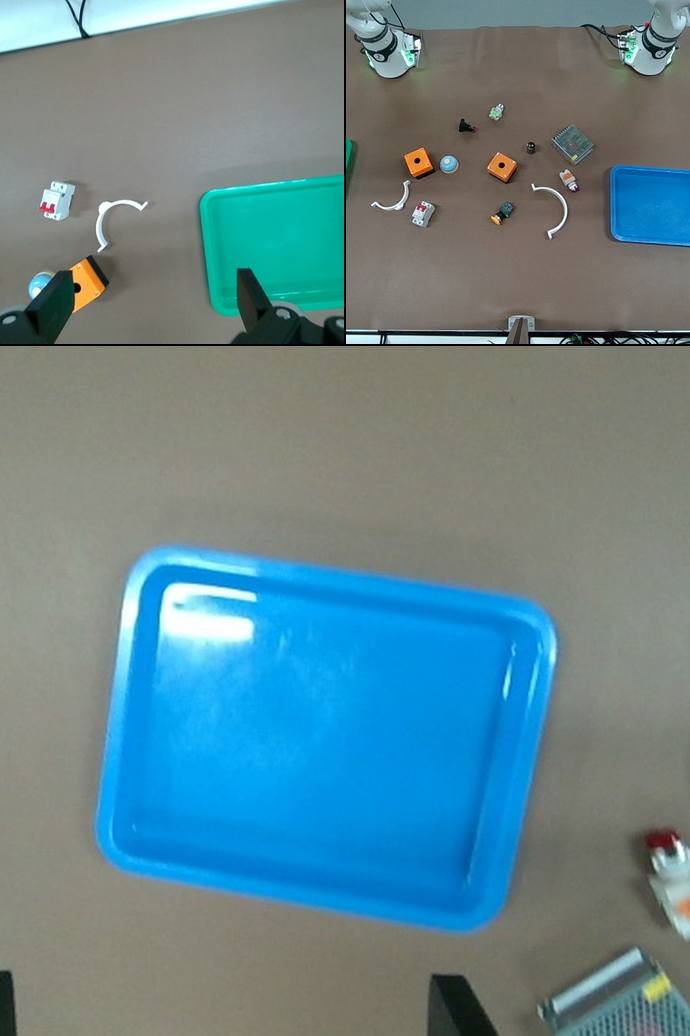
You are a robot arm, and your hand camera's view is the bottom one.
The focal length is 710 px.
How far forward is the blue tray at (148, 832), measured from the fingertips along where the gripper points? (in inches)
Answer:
about 17.0 inches
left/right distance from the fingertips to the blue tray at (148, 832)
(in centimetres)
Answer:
left: 9.0 centimetres
